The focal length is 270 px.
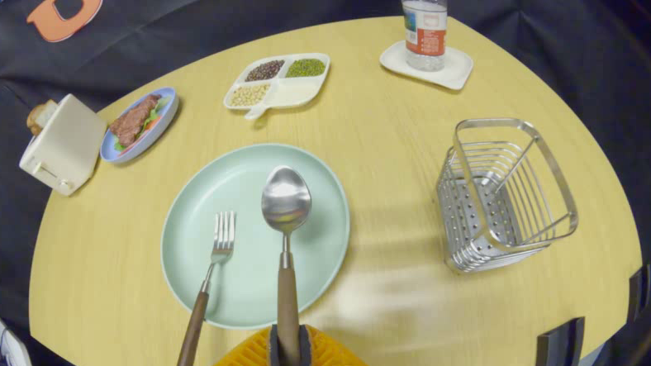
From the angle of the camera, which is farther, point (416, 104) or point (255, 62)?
point (255, 62)

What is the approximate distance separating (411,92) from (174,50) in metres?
0.702

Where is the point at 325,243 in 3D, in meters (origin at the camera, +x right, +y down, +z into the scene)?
(0.000, 0.061, 0.231)

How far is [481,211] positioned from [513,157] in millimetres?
190

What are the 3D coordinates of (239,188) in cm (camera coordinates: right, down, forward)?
(-9.7, 0.6, 29.1)

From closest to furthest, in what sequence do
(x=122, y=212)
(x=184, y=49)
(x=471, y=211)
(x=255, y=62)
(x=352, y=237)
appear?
(x=471, y=211)
(x=352, y=237)
(x=122, y=212)
(x=255, y=62)
(x=184, y=49)

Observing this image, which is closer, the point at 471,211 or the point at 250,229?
the point at 471,211

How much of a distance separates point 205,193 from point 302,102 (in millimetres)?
189

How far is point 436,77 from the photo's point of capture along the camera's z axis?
0.352 metres

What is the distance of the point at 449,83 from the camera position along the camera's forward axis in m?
0.330

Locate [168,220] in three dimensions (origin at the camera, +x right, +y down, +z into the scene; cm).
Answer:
(-17.4, 4.4, 25.7)

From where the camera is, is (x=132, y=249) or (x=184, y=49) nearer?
(x=132, y=249)

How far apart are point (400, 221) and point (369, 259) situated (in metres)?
0.051

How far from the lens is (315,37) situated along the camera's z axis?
513mm

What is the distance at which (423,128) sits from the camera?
0.304 meters

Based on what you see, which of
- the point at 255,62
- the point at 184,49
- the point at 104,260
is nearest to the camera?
the point at 104,260

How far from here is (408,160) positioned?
0.282 m

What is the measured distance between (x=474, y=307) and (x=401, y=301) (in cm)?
7.0

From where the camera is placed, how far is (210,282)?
214mm

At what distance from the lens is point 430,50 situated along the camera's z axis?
327 millimetres

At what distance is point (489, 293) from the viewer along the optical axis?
7.31 inches

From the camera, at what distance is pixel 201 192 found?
0.950 feet

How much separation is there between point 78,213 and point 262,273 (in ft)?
1.455
